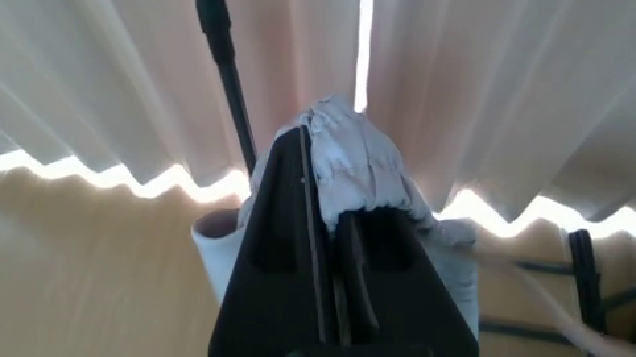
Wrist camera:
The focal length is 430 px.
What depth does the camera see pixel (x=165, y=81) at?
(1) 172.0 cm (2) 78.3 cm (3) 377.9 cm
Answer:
(2) 78.3 cm
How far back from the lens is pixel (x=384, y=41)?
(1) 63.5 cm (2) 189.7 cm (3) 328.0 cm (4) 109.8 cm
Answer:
(1) 63.5 cm
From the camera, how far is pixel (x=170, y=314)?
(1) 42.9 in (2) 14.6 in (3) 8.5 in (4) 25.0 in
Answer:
(1) 42.9 in
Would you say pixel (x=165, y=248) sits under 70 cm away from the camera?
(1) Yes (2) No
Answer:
(2) No
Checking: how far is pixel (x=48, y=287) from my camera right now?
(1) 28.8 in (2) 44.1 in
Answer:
(2) 44.1 in
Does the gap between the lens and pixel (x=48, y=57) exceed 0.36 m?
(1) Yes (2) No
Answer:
(1) Yes
